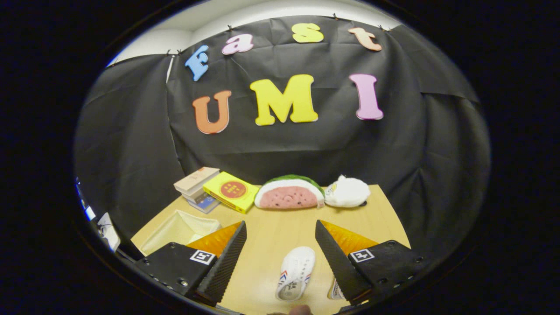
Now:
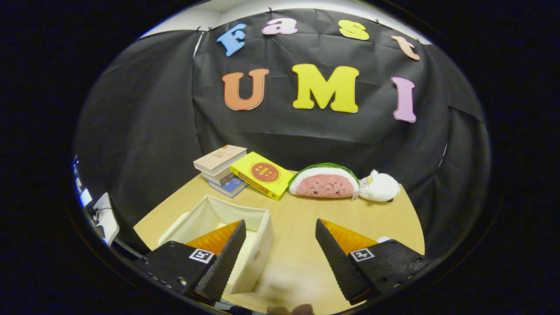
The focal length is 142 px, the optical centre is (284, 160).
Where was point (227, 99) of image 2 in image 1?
[199, 124]
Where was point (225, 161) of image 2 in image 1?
[199, 182]
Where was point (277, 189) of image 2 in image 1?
[243, 204]
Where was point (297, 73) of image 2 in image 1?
[255, 90]
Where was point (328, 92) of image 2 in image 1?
[286, 105]
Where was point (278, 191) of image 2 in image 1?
[245, 205]
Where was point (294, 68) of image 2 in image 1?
[251, 86]
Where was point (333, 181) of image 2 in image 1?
[292, 192]
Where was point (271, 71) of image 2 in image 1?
[233, 92]
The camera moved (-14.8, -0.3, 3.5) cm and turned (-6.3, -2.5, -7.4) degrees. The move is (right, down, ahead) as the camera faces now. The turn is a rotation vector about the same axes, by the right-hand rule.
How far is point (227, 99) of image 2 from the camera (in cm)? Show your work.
Match in image 1: (199, 124)
Lens distortion: too large to triangulate
Estimated depth ≈ 80.4 cm
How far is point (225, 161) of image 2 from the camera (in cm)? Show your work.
Match in image 1: (199, 182)
Lens distortion: too large to triangulate
Estimated depth ≈ 61.5 cm
